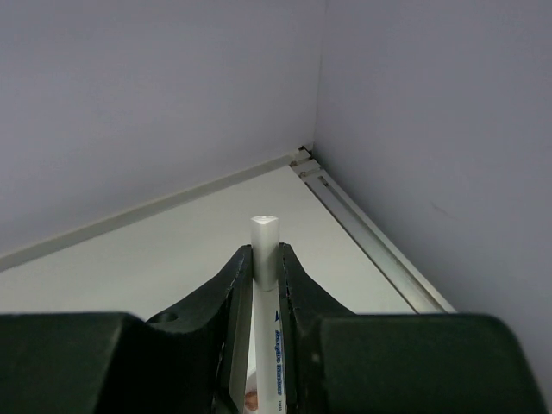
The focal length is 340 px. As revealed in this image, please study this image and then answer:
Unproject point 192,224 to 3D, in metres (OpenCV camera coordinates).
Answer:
(-0.116, 0.021, 0.466)

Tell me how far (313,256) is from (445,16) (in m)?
0.282

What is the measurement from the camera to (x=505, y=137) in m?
0.286

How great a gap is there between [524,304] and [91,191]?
20.43 inches

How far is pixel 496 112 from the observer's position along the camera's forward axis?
11.23 inches

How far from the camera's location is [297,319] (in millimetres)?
72

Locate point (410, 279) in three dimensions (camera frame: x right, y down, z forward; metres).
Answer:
(0.167, 0.087, 0.425)

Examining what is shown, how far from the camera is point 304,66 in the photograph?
485 millimetres

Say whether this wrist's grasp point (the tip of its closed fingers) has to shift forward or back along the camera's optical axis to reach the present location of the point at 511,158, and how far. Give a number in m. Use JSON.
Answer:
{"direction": "forward", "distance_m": 0.139}

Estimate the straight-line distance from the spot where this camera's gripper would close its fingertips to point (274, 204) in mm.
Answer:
341

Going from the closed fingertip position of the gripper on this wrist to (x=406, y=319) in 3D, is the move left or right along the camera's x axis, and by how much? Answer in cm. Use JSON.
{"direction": "right", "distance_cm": 1.8}

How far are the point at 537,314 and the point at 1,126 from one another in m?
0.569

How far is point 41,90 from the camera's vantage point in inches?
13.77

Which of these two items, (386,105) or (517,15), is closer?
(517,15)

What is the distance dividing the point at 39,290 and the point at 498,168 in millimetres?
508

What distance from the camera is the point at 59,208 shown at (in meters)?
0.446

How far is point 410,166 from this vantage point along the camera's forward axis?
15.74 inches

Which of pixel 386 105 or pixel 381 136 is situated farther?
pixel 381 136

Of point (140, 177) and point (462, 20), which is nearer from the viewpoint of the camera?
point (462, 20)

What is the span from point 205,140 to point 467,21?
0.338 meters

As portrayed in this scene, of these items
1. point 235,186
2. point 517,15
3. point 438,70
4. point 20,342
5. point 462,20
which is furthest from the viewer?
point 235,186

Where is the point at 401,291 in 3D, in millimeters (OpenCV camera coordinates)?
(148, 98, 408)

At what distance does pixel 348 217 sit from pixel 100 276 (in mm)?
333

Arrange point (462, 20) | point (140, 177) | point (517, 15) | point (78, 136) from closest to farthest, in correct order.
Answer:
point (517, 15) < point (462, 20) < point (78, 136) < point (140, 177)

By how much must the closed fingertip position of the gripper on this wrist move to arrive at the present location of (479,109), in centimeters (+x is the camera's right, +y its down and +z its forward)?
(18.4, -10.7, 14.9)

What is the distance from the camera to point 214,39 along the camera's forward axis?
1.309 ft

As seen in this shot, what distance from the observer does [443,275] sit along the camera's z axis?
410 millimetres
